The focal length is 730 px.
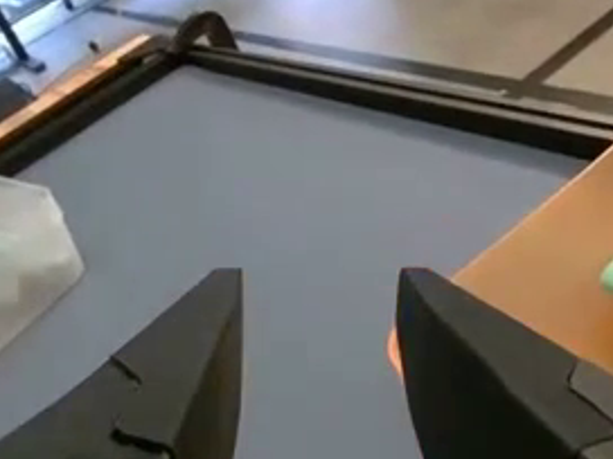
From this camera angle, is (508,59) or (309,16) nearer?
(508,59)

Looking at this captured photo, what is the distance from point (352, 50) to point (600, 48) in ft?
3.157

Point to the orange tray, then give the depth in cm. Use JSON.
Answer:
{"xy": [609, 212], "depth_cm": 32.4}

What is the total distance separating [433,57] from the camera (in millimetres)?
2552

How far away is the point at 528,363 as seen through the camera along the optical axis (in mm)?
77

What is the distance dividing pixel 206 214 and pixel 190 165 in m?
0.086

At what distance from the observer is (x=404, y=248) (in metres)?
0.421

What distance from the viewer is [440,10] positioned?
9.340 feet

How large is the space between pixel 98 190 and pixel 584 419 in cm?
59.8

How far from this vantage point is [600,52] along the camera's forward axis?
2.183 meters

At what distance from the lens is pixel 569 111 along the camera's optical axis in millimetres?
454

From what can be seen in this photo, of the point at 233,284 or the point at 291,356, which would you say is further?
the point at 291,356

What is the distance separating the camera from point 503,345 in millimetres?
82

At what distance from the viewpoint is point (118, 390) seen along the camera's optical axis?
2.69 inches

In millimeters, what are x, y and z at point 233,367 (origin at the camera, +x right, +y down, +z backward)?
(-9, 16, -88)

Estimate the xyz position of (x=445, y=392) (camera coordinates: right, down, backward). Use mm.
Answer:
(16, 19, -89)

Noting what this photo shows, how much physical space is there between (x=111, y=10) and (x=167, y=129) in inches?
166.98

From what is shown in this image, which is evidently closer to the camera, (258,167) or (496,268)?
(496,268)
